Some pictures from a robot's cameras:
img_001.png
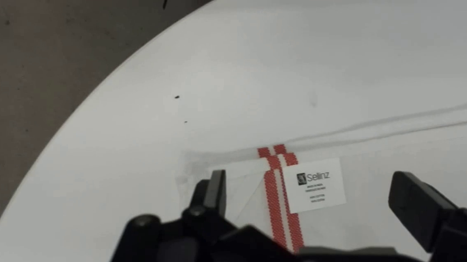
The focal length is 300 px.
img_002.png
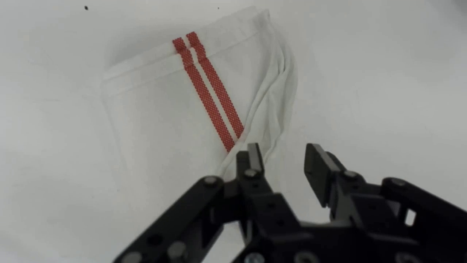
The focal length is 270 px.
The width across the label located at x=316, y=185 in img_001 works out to five centimetres.
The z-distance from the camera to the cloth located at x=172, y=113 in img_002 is twenty-four centimetres.
